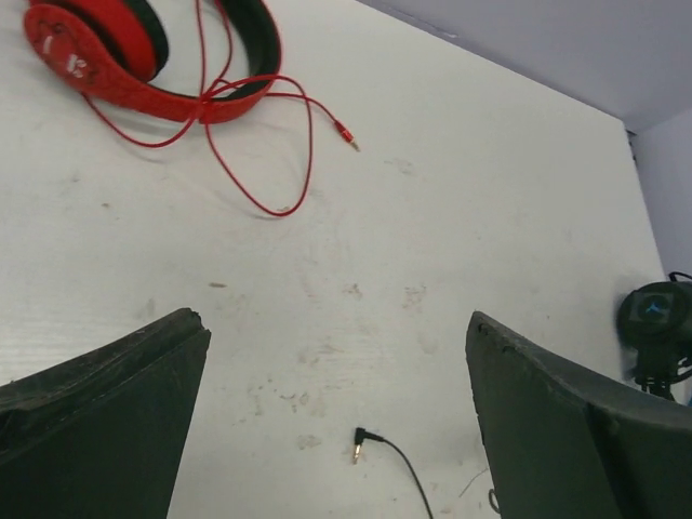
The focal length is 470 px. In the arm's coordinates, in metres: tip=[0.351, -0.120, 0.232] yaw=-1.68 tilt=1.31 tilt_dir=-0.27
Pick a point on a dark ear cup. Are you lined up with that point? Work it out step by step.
Dark ear cup: at (154, 31)
Where the gripper would land if it went straight down: (177, 387)
Error right in the picture ~ -0.066 m
Error up in the picture ~ 0.222 m
Picture right, in the arm's axes = (cos(yaw), sin(yaw)) = (cos(-1.68), sin(-1.68)) = (-0.109, -0.994)
Picture up, in the arm's axes = (-sin(yaw), cos(yaw)) = (0.994, -0.109)
Move = error right * picture right + error up * picture up = -0.066 * (-0.109, -0.994) + 0.222 * (0.994, -0.109) = (0.228, 0.041) m
Target = tip + move = (0.351, -0.120) + (0.228, 0.041) = (0.579, -0.079) m
Length of the move = sqrt(0.228**2 + 0.041**2) = 0.232 m
Lined up (within 0.02 m)? 0.232 >= 0.02, so no
